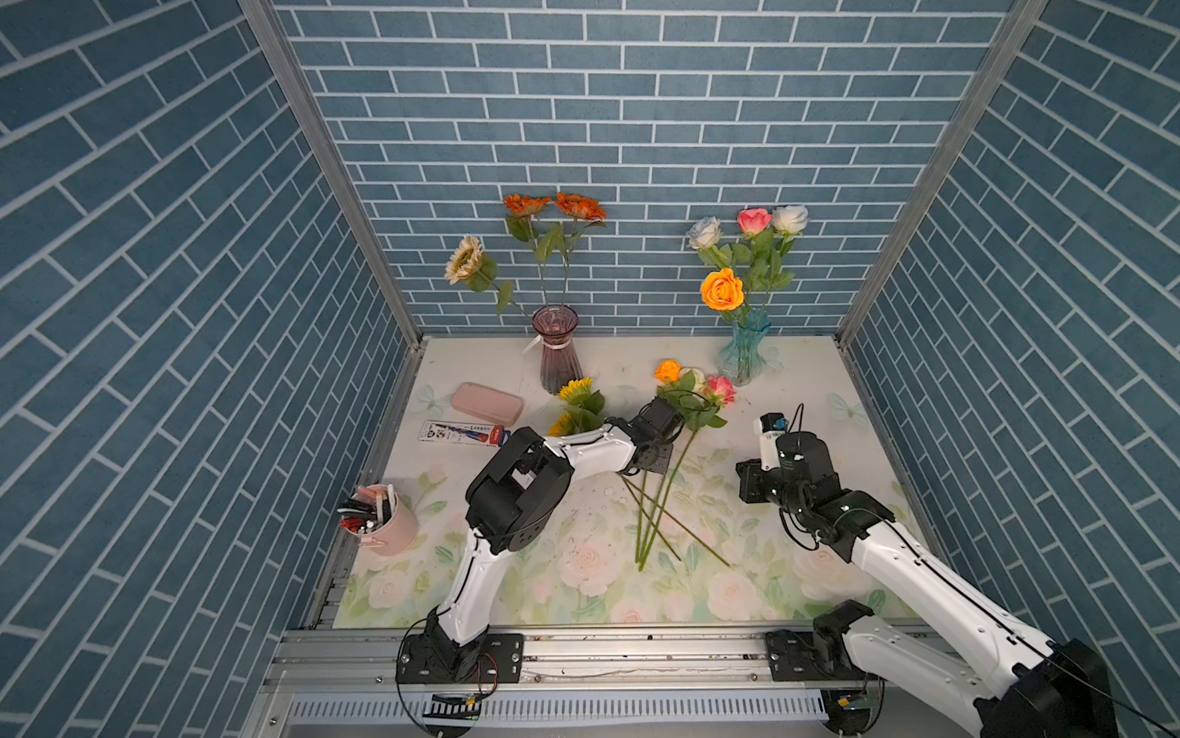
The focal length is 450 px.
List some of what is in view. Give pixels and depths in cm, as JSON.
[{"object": "beige gerbera flower", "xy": [467, 264], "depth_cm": 76.6}, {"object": "pink rose tall", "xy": [755, 221], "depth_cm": 95.2}, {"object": "orange yellow rose", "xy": [721, 289], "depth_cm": 82.7}, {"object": "purple glass vase", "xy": [557, 323], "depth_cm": 101.1}, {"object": "aluminium base rail", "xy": [592, 684], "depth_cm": 73.4}, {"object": "blue glass vase", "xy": [741, 360], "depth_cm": 108.3}]
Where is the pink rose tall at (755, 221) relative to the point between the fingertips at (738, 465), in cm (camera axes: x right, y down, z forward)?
6.7, -49.1, 11.3
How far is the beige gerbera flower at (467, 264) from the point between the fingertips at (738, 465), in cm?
60.1
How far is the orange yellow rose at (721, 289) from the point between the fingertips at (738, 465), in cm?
32.6
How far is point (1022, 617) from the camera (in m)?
0.74
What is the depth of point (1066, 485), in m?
0.66
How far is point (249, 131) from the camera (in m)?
0.71
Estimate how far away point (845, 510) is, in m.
0.58
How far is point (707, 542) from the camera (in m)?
0.88
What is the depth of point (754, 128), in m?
0.85
